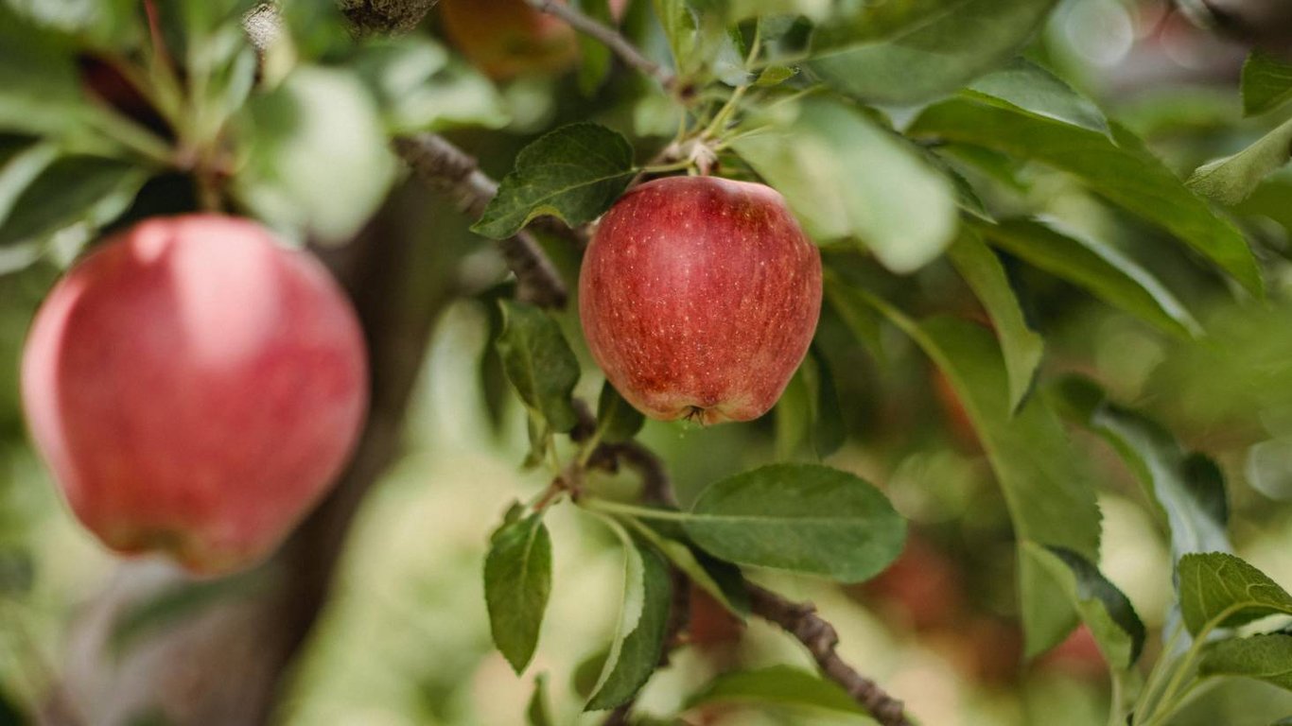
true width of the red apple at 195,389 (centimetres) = 8
